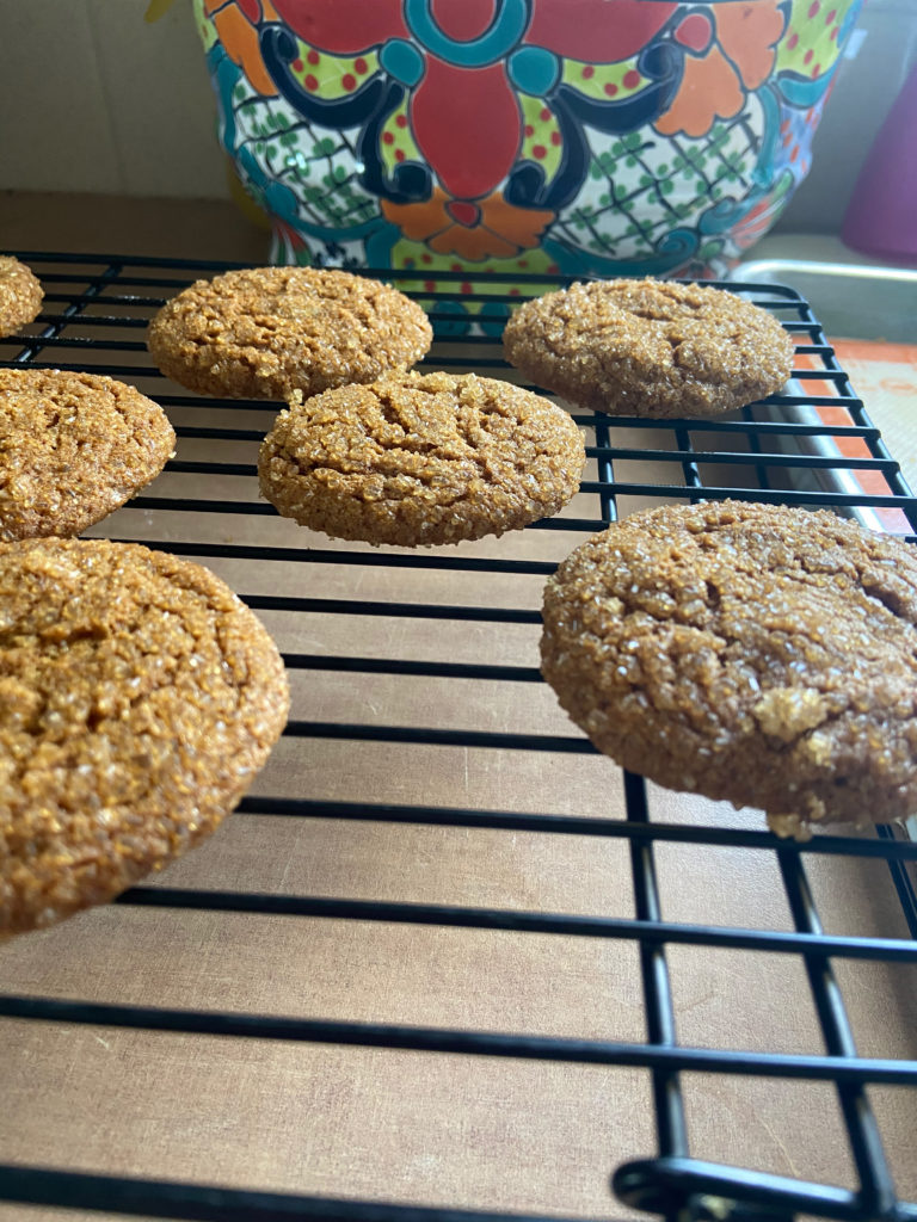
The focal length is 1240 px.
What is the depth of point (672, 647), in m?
0.22
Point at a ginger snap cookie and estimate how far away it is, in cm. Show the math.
Pixel: (422, 458)
Endpoints: (258, 466), (583, 454)
Size in the image = sqrt((583 - 258)^2 + (466 - 454)^2) = 325 px
Actual size: about 6.9 cm
Depth = focal length * actual size / size in the image = 1240 * 6.9 / 325 = 26.3 cm
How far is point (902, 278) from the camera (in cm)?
37.4
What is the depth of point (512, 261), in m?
0.34
